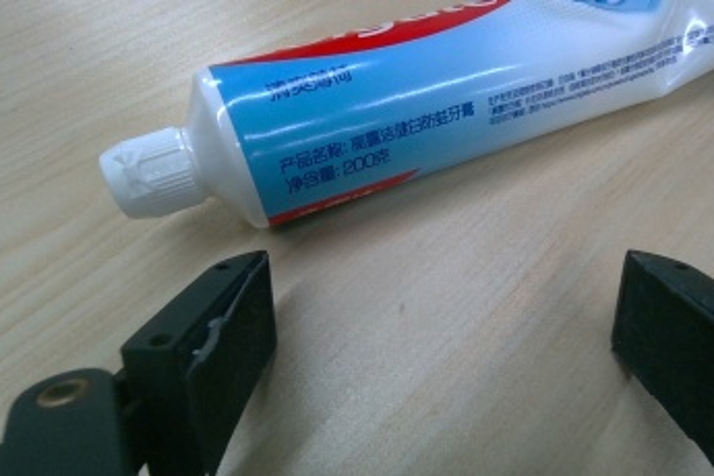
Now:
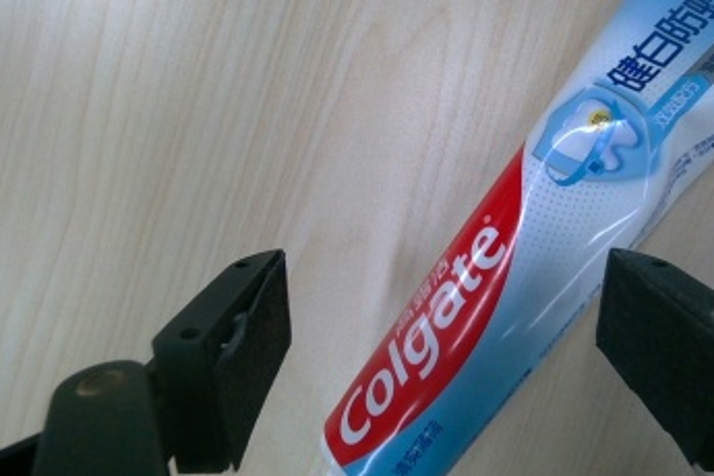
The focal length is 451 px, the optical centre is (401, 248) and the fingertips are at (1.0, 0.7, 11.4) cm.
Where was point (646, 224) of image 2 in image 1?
[633, 55]
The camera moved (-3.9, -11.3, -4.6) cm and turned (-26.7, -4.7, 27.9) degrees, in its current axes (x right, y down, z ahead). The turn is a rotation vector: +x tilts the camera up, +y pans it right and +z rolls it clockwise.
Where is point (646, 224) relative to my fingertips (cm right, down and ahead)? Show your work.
Match in image 1: (633, 55)
Lens distortion: small
Without the rotation = (633, 55) rotated by (26.7, 4.7, -27.9) degrees = (561, -483)
Disparity in y = -483 - 224 = -707 px
Pixels from centre = -483 - 248 = -731 px
Depth = (focal length * move down - pixels from centre * move ahead) / disparity = (451 * (-11.3) - (-731) * (-4.6)) / (-707) = (-5096.3 - 3362.6) / (-707) = -8458.9 / (-707) = 12.0 cm
Right of the camera = (x - centre x) * depth / focal length = (646 - 401) * 12.0 / 451 = 6.5 cm
Down from the camera = (y - centre y) * depth / focal length = (224 - 248) * 12.0 / 451 = -0.6 cm
From the fingertips = (right, down, depth) - fingertips = (6.5, -0.6, 12.0) - (1.0, 0.7, 11.4) = (5.5, -1.3, 0.6) cm
Between the fingers? no
